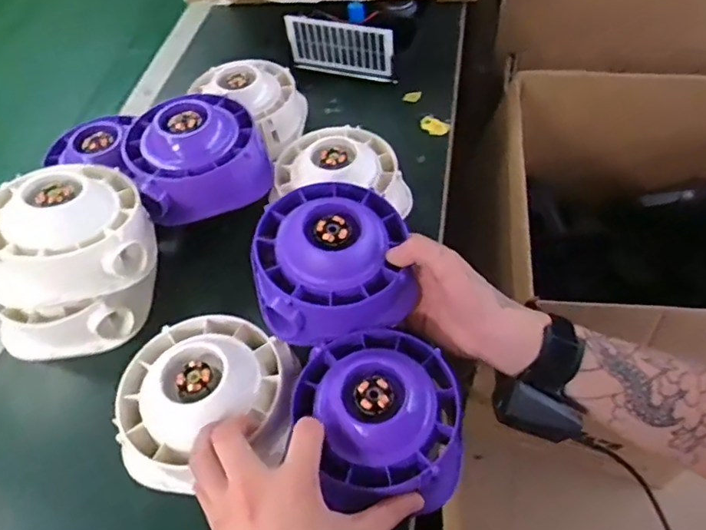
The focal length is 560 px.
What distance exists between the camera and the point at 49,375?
54.0cm

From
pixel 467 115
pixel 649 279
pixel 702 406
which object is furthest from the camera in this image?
pixel 467 115

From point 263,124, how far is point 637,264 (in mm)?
837

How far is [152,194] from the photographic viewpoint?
1.762 ft

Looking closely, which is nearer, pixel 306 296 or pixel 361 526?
pixel 361 526

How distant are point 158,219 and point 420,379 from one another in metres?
0.30

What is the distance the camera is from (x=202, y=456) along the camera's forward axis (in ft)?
1.28

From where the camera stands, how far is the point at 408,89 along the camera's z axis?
72.3 cm

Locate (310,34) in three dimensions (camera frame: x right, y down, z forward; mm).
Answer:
(-54, -294, 716)

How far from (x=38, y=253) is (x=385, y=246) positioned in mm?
287

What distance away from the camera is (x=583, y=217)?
3.649 ft

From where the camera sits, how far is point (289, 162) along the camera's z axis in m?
0.61

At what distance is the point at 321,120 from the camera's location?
724mm

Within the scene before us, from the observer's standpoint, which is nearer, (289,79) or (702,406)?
(702,406)

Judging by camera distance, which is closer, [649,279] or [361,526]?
[361,526]

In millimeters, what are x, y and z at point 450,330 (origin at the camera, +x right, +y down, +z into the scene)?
(83, 55, 471)

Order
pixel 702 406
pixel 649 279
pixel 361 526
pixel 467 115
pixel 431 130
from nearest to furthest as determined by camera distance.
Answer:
pixel 361 526
pixel 702 406
pixel 431 130
pixel 649 279
pixel 467 115

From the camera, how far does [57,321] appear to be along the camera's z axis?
523mm

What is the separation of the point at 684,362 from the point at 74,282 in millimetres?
522

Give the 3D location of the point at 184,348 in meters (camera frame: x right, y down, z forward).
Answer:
(-0.135, 0.067, 0.460)

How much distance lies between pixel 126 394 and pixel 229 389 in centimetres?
8.8

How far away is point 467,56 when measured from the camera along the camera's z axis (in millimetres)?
1414

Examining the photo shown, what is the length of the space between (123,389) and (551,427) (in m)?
0.35
